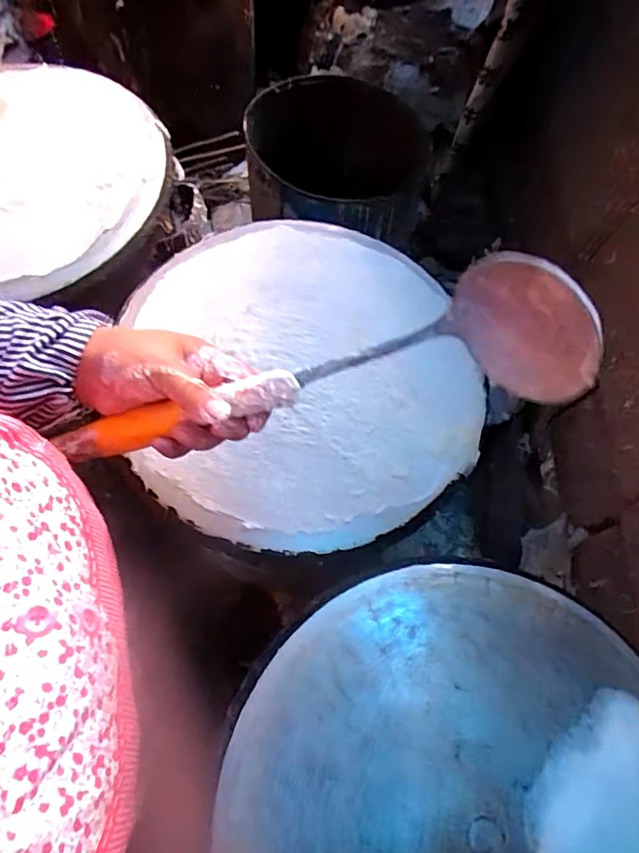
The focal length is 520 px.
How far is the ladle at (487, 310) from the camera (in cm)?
32.4
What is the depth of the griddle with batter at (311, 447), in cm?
52.3
